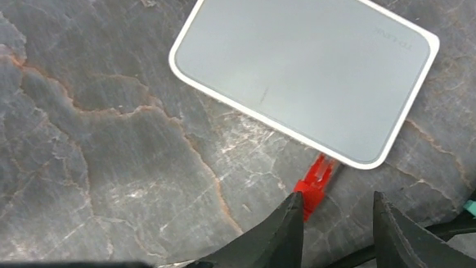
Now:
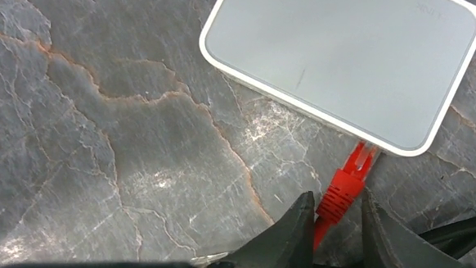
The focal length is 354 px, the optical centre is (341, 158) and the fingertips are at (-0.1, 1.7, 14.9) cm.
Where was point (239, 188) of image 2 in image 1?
[209, 198]
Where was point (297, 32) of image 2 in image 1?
[264, 52]
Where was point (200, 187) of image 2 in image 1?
[171, 197]
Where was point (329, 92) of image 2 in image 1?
[294, 108]
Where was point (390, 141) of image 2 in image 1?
[347, 155]
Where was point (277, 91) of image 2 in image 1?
[244, 106]
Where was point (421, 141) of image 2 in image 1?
[376, 155]
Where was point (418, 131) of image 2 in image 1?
[374, 146]
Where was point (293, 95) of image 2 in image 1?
[258, 110]
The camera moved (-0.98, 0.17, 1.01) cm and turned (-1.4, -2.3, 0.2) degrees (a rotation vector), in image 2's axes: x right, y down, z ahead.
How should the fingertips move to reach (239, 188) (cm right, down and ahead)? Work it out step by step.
Match in image 1: (209, 198)
Lens distortion: small
With the camera's turn undone = (209, 198) rotated by (1.4, 2.3, -0.2) degrees = (225, 189)
Parallax in x = 225 - 239 = -14 px
Pixels from centre = 225 - 341 = -116 px
Depth = (focal length × move right - pixels from centre × move ahead) / parallax = (354 × (-0.98) - (-116) × 1.01) / (-14) = (-346.92 - (-117.16)) / (-14) = -229.76 / (-14) = 16.4 cm
Right of the camera = (x - centre x) × depth / focal length = (239 - 341) × 16.4 / 354 = -4.7 cm
Down from the camera = (y - centre y) × depth / focal length = (188 - 158) × 16.4 / 354 = 1.4 cm
Offset = (right, down, depth) - fingertips = (-4.7, 1.4, 16.4) - (-0.1, 1.7, 14.9) = (-4.6, -0.3, 1.5) cm
Between the fingers? maybe
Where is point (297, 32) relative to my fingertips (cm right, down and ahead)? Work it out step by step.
Match in image 1: (264, 52)
Lens distortion: small
With the camera's turn undone = (264, 52) rotated by (1.4, 2.3, -0.2) degrees = (278, 44)
Parallax in x = 278 - 297 = -19 px
Pixels from centre = 278 - 341 = -63 px
Depth = (focal length × move right - pixels from centre × move ahead) / parallax = (354 × (-0.98) - (-63) × 1.01) / (-19) = (-346.92 - (-63.63)) / (-19) = -283.29 / (-19) = 14.9 cm
Right of the camera = (x - centre x) × depth / focal length = (297 - 341) × 14.9 / 354 = -1.9 cm
Down from the camera = (y - centre y) × depth / focal length = (32 - 158) × 14.9 / 354 = -5.3 cm
Offset = (right, down, depth) - fingertips = (-1.9, -5.3, 14.9) - (-0.1, 1.7, 14.9) = (-1.8, -7.0, 0.0) cm
Between the fingers? no
